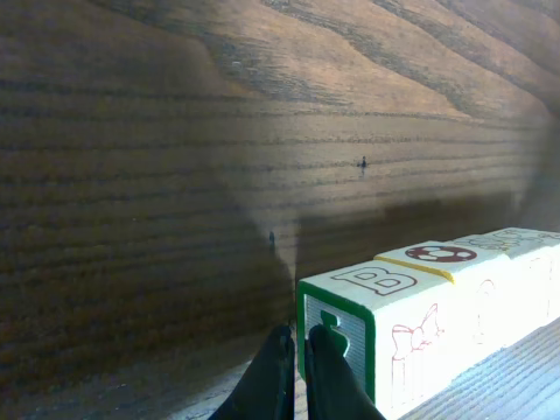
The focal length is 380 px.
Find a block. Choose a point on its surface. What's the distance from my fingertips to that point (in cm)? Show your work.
Where the fingertips would meet: at (296, 345), depth ~ 9.5 cm
Block: at (386, 305), depth ~ 8.3 cm
Ahead = object depth - fingertip depth = 8.3 - 9.5 = -1.2 cm
Right of the fingertips ~ 2.0 cm
Down from the fingertips ~ -1.3 cm
Total distance = sqrt(ahead**2 + right**2 + down**2) = sqrt((-1.2)**2 + 2.0**2 + (-1.3)**2) = 2.7 cm
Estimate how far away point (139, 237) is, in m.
0.079
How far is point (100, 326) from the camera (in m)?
0.076
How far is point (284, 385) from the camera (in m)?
0.067
